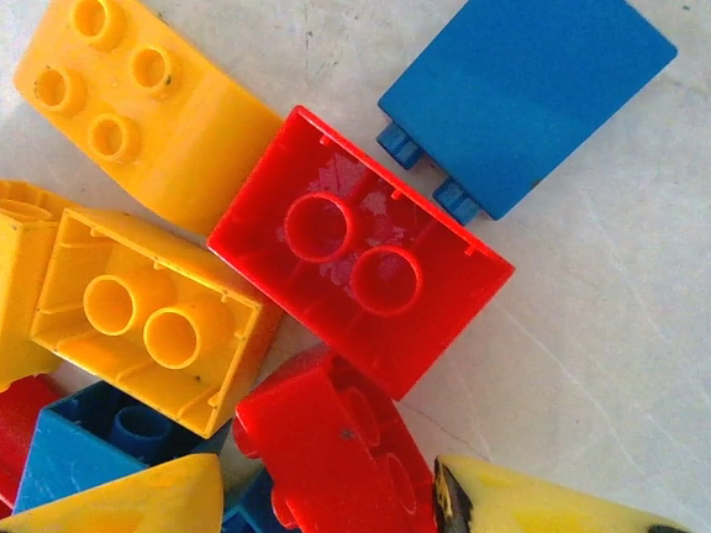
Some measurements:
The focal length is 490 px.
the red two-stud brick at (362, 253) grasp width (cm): 3.1
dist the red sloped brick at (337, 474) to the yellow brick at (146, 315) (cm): 5.2
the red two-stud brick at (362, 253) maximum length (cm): 4.7
